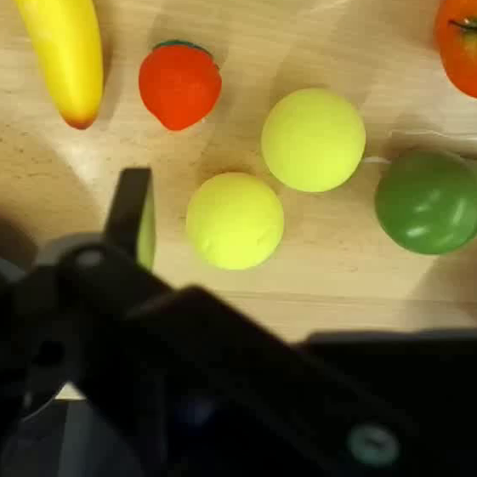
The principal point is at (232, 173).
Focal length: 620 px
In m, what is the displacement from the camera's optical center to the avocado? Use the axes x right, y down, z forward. (0.120, 0.018, 0.370)
